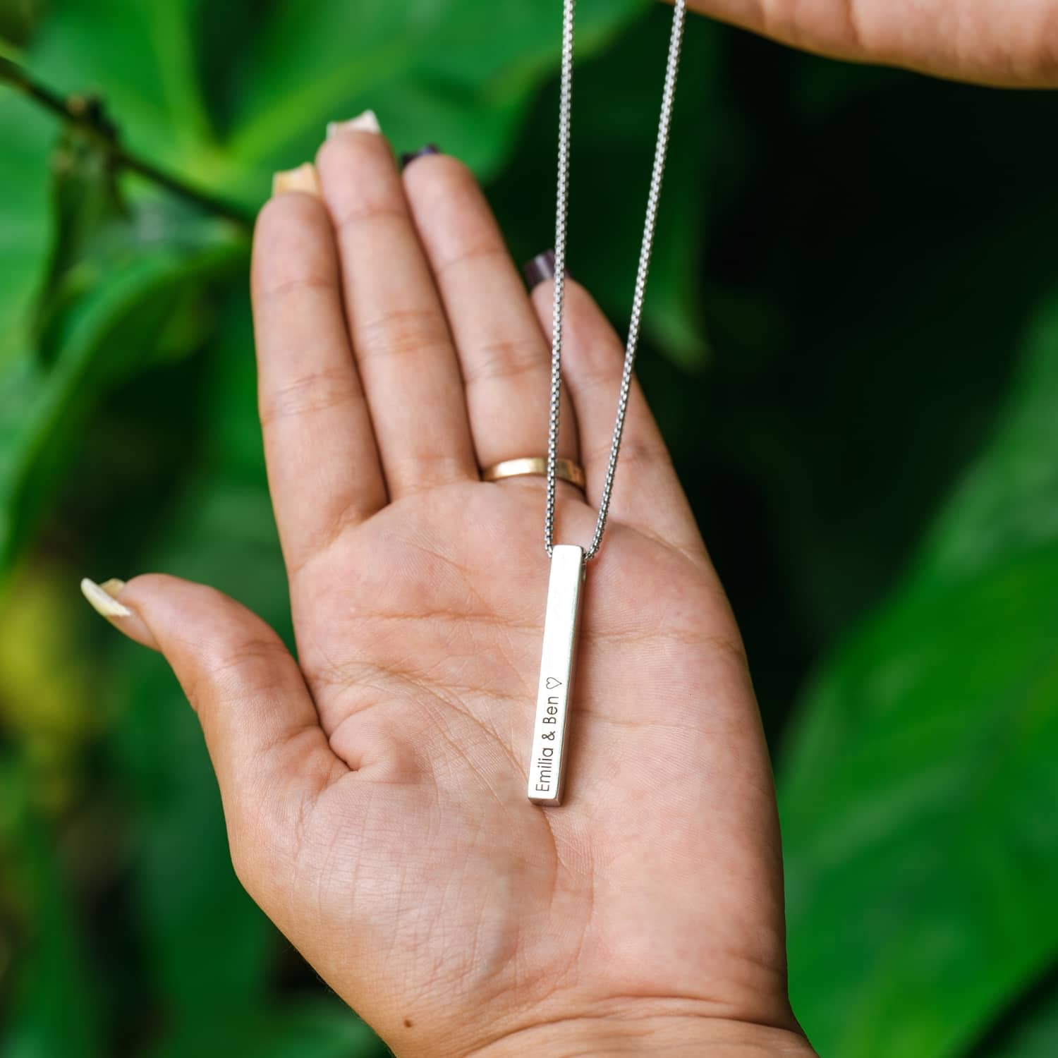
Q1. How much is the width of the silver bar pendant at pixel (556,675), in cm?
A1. 0.5 centimetres

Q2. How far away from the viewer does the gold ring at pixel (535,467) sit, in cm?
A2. 31.1 centimetres

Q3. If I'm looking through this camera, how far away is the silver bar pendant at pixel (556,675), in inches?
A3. 11.2 inches

